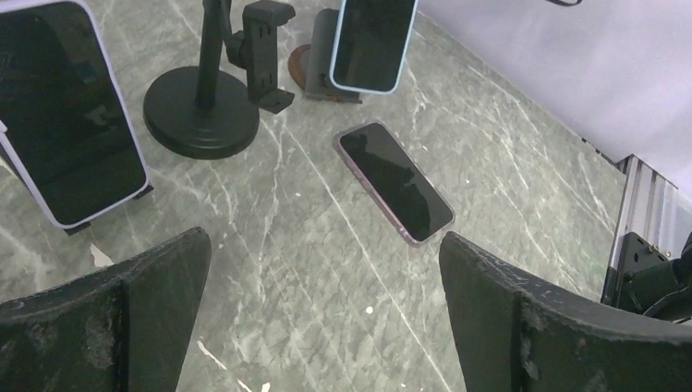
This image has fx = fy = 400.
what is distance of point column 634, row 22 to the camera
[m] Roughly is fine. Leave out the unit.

0.57

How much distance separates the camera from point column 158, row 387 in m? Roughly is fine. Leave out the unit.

0.11

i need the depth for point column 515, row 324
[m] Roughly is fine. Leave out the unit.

0.09

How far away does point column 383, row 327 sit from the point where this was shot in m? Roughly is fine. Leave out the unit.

0.36

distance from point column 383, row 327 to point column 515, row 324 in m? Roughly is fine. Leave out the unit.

0.29

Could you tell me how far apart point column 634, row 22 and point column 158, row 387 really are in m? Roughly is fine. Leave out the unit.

0.72

